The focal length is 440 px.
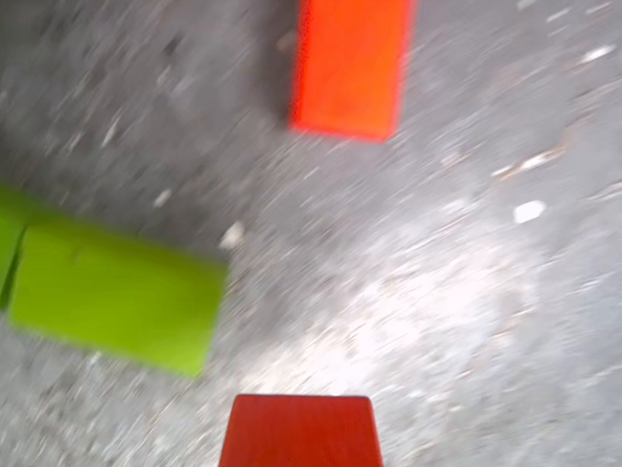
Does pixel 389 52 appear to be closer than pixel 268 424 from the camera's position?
No

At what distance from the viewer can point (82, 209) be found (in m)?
0.155

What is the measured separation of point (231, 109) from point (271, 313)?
0.231 ft

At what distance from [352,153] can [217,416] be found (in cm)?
10.9

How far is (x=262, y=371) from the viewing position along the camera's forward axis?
17.1 centimetres

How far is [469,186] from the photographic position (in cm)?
16.8

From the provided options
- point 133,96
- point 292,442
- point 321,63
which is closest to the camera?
point 292,442

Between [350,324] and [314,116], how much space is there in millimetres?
78

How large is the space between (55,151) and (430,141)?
13.0 cm

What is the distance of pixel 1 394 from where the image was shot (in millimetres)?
162

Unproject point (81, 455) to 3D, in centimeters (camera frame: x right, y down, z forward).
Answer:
(-9.3, 8.4, 16.8)

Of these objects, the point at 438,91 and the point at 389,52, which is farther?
the point at 438,91

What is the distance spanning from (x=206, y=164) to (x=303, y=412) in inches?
3.80

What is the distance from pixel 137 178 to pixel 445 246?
0.378ft

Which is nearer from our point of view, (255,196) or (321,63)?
(321,63)

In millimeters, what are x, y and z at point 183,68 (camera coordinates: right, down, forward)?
(-43, -51, 152)

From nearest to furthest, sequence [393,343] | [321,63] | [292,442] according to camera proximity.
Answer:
[292,442], [321,63], [393,343]

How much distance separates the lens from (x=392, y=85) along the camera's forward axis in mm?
130

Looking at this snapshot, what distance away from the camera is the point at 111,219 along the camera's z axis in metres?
0.157

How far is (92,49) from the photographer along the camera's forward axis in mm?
148

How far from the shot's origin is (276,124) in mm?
158

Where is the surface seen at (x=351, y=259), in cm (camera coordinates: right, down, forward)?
(1.5, 1.0, 16.7)

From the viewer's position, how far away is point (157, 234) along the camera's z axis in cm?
15.9
